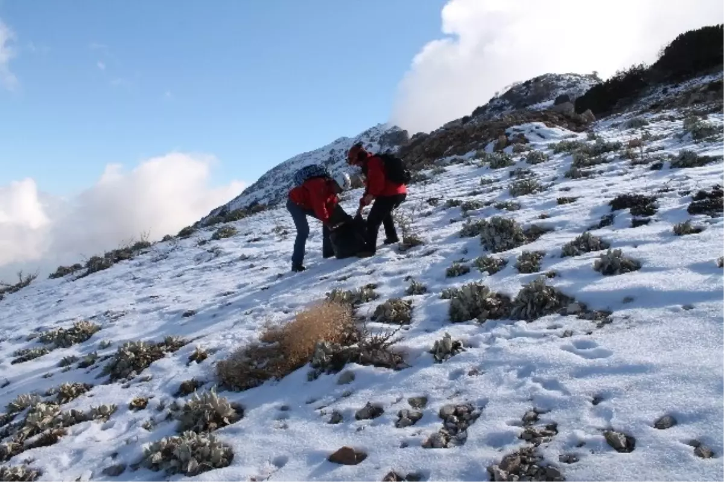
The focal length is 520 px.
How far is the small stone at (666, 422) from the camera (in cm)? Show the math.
Endpoints: (654, 427), (675, 417)
Real span ~ 14.3 cm
Span in pixels = sqrt((675 - 654)**2 + (427 - 417)**2) = 23 px
Distance = focal length * real span / span in pixels = 520 * 14.3 / 23 = 323.3 cm
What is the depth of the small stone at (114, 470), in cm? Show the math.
Endpoints: (102, 471), (126, 467)
Real span ~ 20.8 cm
Span in pixels = sqrt((126 - 102)**2 + (471 - 467)**2) = 24 px
Distance = focal length * real span / span in pixels = 520 * 20.8 / 24 = 450.7 cm
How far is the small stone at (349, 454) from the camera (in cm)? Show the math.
Endpoints: (330, 454), (366, 458)
Real span ~ 25.7 cm
Span in pixels = sqrt((366 - 330)**2 + (458 - 454)**2) = 36 px
Distance = focal length * real span / span in pixels = 520 * 25.7 / 36 = 371.2 cm
